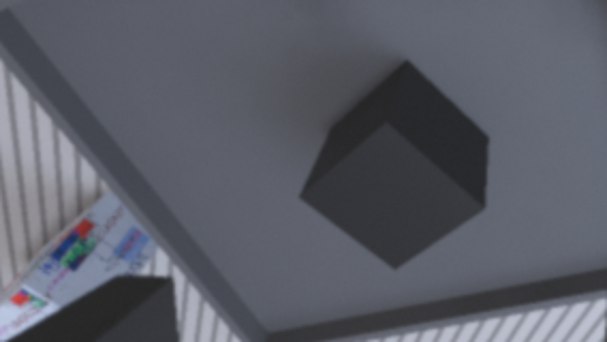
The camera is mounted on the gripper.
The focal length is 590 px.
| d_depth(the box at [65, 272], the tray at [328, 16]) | 5.9 cm. |
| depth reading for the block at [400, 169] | 20.8 cm. |
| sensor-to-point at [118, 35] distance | 27.1 cm. |
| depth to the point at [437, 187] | 20.8 cm. |
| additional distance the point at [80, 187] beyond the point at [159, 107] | 4.9 cm. |
